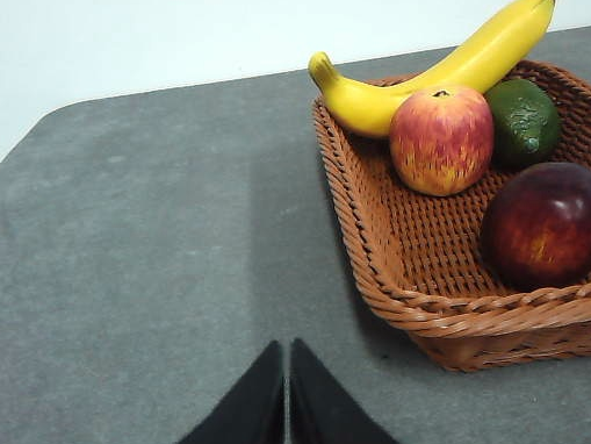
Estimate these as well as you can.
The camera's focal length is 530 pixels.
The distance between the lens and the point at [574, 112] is 38 cm.
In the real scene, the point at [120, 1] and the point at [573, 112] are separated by 52 cm, point to point.
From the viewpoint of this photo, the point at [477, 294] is 29 cm away.
